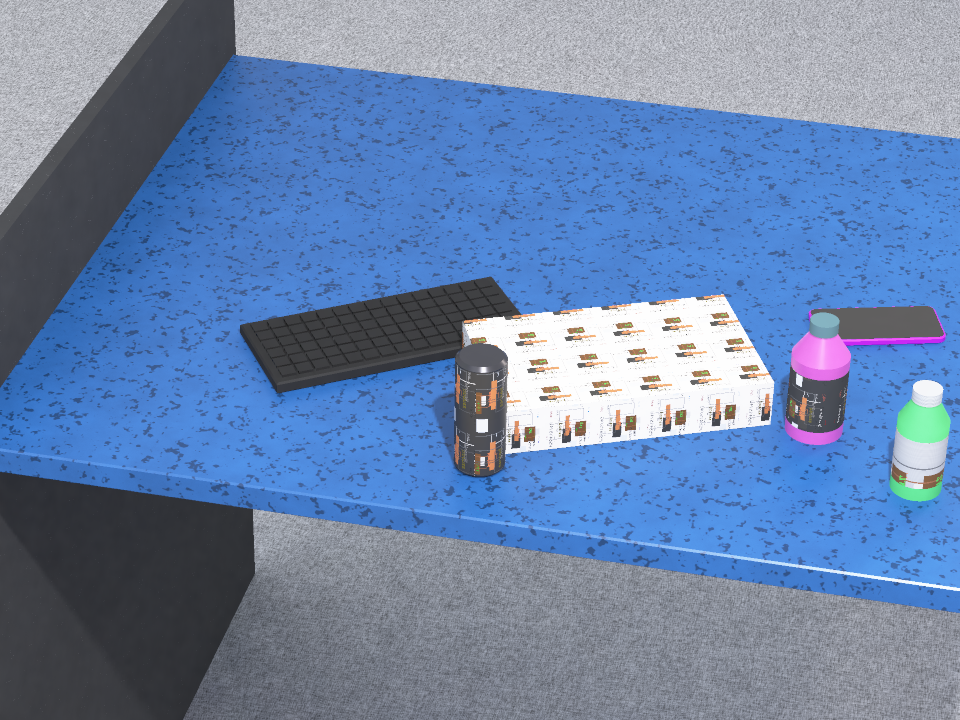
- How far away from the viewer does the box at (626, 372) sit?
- 2.72m
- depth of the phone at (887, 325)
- 2.90m
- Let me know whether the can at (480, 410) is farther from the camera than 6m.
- no
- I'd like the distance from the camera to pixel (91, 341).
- 2.86m
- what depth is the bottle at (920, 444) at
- 2.59m
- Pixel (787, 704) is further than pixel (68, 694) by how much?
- 0.57m
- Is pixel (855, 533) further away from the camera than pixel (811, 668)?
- no
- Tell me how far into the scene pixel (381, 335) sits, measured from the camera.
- 2.85m
